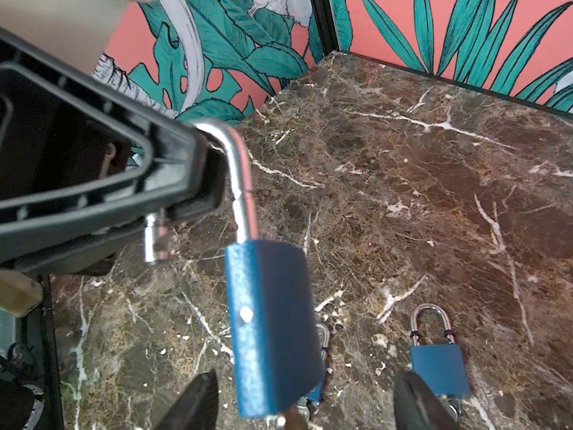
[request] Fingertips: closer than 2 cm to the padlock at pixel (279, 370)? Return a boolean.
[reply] false
